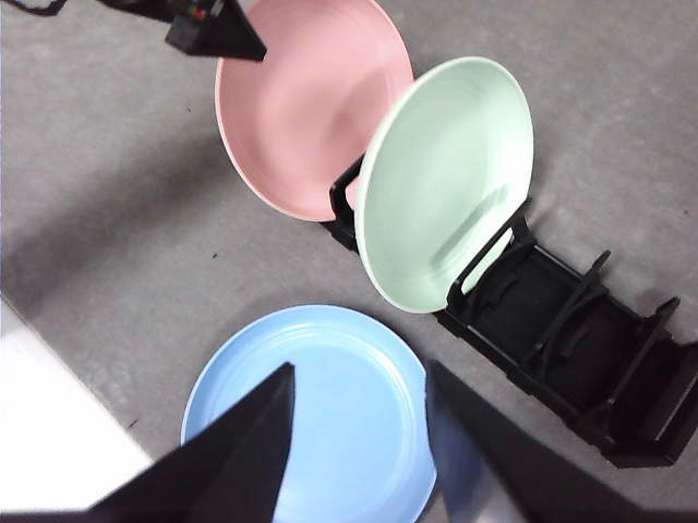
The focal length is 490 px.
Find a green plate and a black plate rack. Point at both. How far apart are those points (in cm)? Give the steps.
Green plate: at (447, 166), depth ≈ 40.7 cm
Black plate rack: at (606, 367), depth ≈ 41.8 cm
Gap in the image plane ≈ 21.7 cm
Depth gap = 41.8 − 40.7 = 1.1 cm
Total distance = √(gap in the image plane² + depth gap²) = √(21.7² + 1.1²) = 21.7 cm
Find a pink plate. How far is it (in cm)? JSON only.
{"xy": [299, 113], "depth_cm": 45.0}
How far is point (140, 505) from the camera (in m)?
0.068
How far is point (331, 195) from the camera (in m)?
0.420
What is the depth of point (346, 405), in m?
0.409
